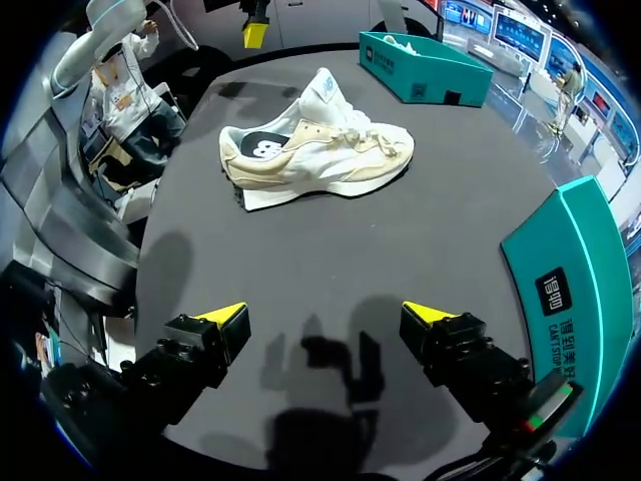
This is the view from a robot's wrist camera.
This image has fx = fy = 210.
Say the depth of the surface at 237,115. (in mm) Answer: 471 mm
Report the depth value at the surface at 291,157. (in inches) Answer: 9.7 in
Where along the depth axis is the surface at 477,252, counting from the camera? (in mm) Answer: 246 mm
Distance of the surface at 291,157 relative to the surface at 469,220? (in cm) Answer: 27.4 cm
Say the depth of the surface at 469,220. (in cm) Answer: 27.0 cm
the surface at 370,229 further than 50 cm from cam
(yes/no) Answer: no
